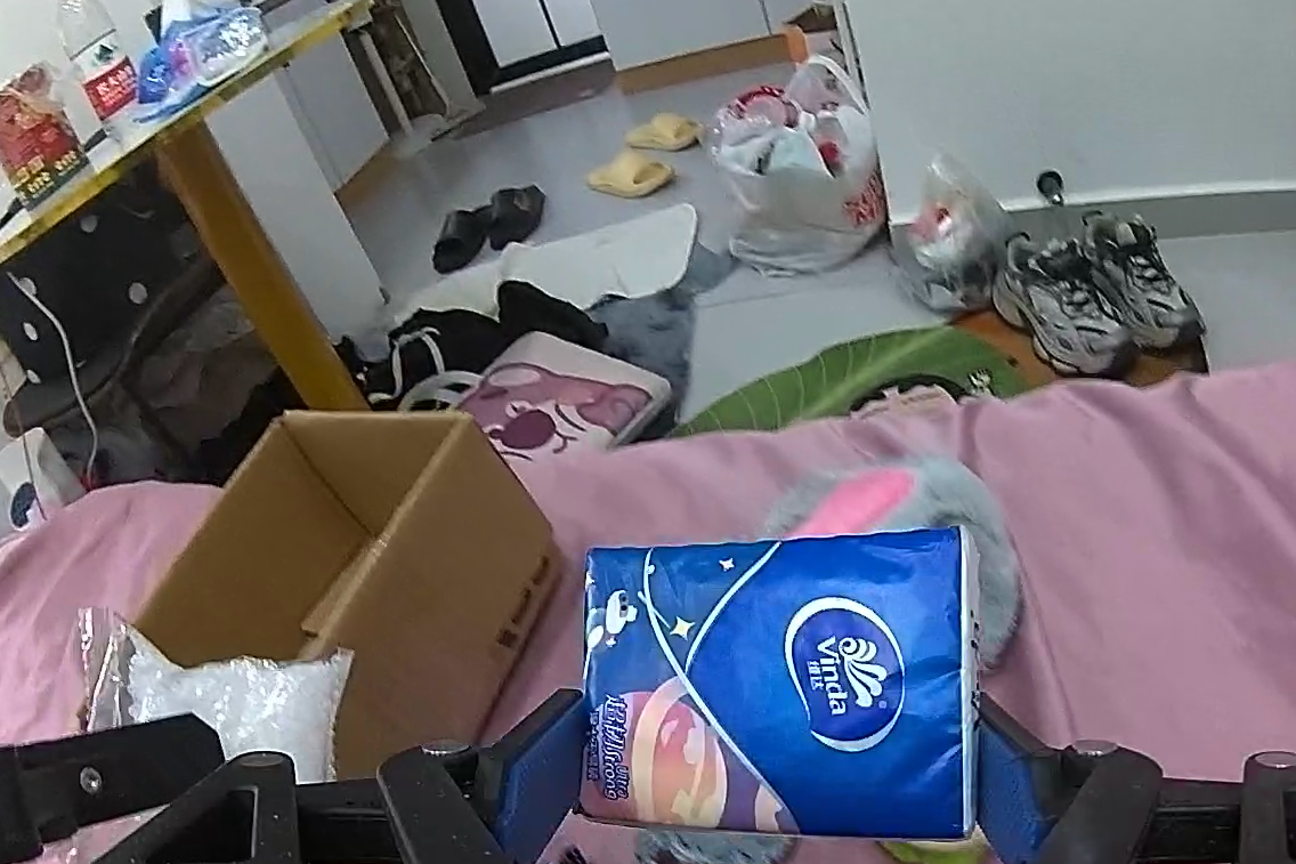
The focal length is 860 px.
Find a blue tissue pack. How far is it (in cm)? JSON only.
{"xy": [780, 673], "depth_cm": 12.5}
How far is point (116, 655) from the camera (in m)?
0.15
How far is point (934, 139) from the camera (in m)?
1.22
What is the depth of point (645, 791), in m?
0.12
